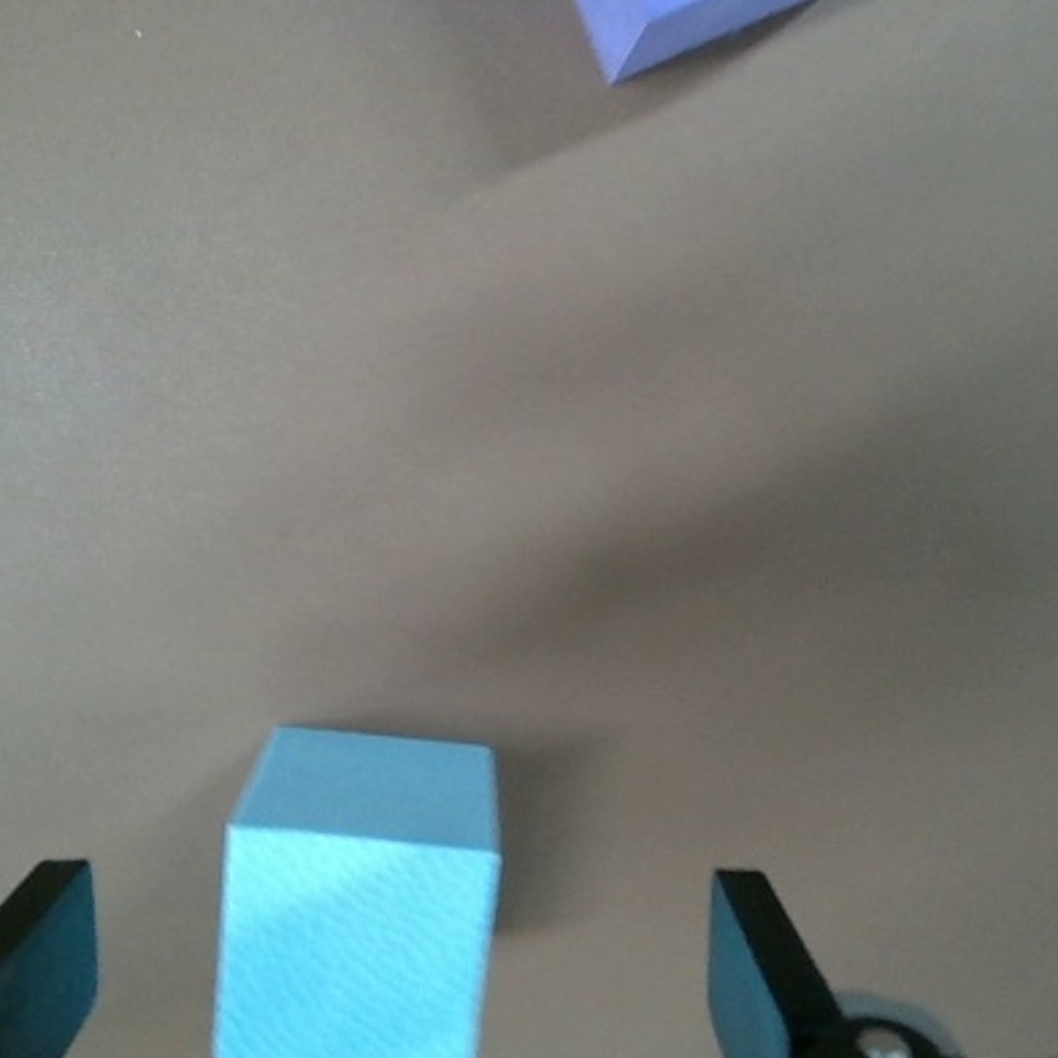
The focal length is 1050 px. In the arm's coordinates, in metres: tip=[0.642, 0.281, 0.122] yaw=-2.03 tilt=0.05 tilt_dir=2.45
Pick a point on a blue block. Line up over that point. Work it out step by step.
Blue block: pixel (361, 840)
Spot straight below the gripper: (441, 654)
Offset right in the image ≈ -0.016 m
Offset up in the image ≈ -0.022 m
Image right, in the arm's axes = (cos(yaw), sin(yaw)) = (cos(-2.03), sin(-2.03)) = (-0.443, -0.896)
Image up, in the arm's axes = (-sin(yaw), cos(yaw)) = (0.896, -0.443)
Move = offset right * image right + offset up * image up = -0.016 * (-0.443, -0.896) + (-0.022) * (0.896, -0.443) = (-0.013, 0.024) m
Goal = tip + move = (0.642, 0.281) + (-0.013, 0.024) = (0.629, 0.305) m
Distance to move = sqrt((-0.013)^2 + 0.024^2) = 0.027 m
Lined up to begin with (within 0.02 m)? 0.027 >= 0.02, so no
